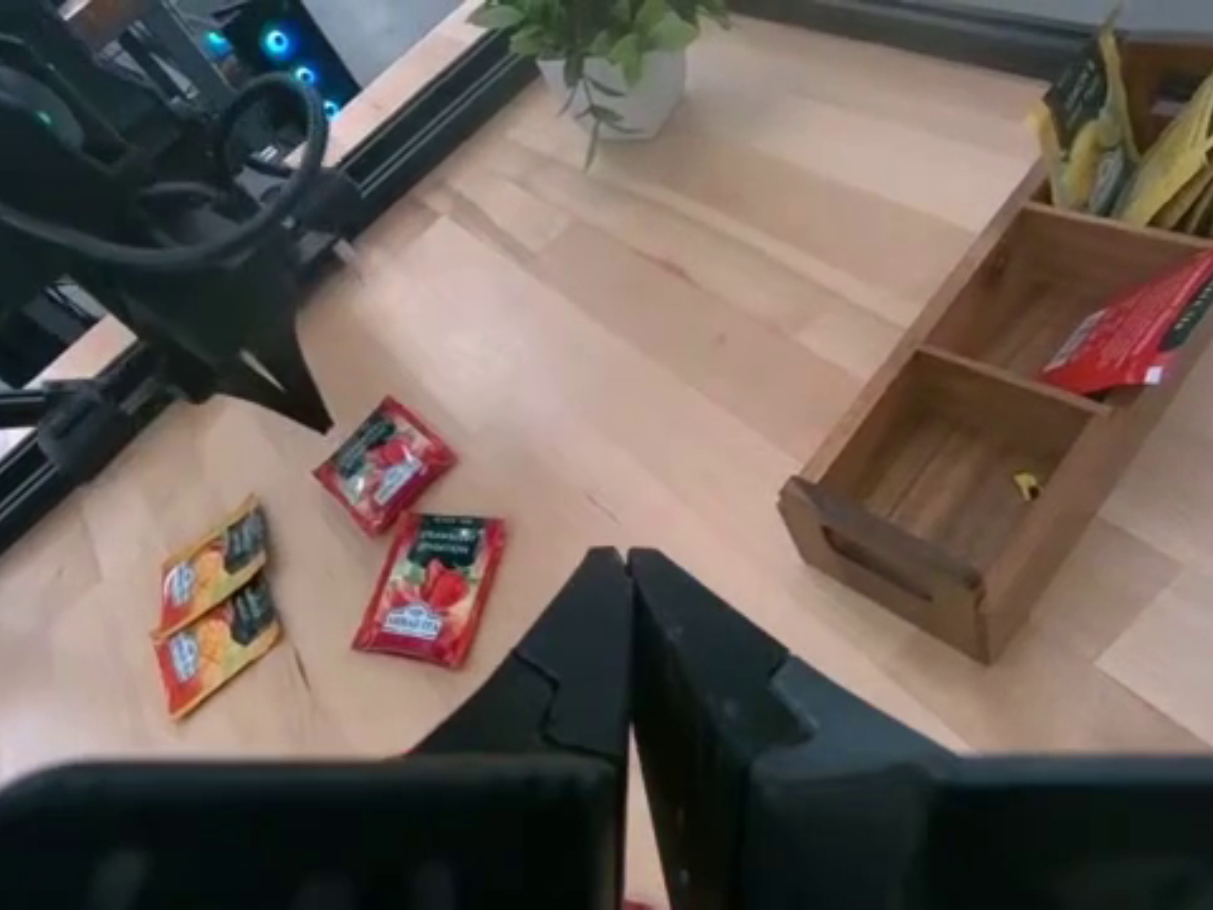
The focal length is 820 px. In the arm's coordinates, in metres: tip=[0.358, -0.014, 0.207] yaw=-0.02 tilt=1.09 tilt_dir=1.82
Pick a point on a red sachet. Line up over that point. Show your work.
Red sachet: at (1123, 350)
Spot straight below the gripper: (898, 882)
Gap right in the picture ≈ 0.115 m
Gap up in the picture ≈ 0.143 m
Picture right, in the arm's axes = (cos(yaw), sin(yaw)) = (cos(-0.02), sin(-0.02)) = (1.000, -0.020)
Picture up, in the arm's axes = (-sin(yaw), cos(yaw)) = (0.020, 1.000)
Move = gap right × picture right + gap up × picture up = 0.115 × (1.000, -0.020) + 0.143 × (0.020, 1.000) = (0.118, 0.141) m
Goal = tip + move = (0.358, -0.014) + (0.118, 0.141) = (0.476, 0.127) m
Distance to move = √(0.118² + 0.141²) = 0.184 m
Lined up to begin with (within 0.02 m)? 0.184 ≥ 0.02, so no
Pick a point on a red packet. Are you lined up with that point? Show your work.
Red packet: at (438, 577)
Spot straight below the gripper: (898, 882)
Gap right in the picture ≈ -0.180 m
Gap up in the picture ≈ 0.146 m
Picture right, in the arm's axes = (cos(yaw), sin(yaw)) = (cos(-0.02), sin(-0.02)) = (1.000, -0.020)
Picture up, in the arm's axes = (-sin(yaw), cos(yaw)) = (0.020, 1.000)
Move = gap right × picture right + gap up × picture up = -0.180 × (1.000, -0.020) + 0.146 × (0.020, 1.000) = (-0.177, 0.150) m
Goal = tip + move = (0.358, -0.014) + (-0.177, 0.150) = (0.181, 0.136) m
Distance to move = √((-0.177)² + 0.150²) = 0.232 m
Lined up (within 0.02 m)? 0.232 ≥ 0.02, so no
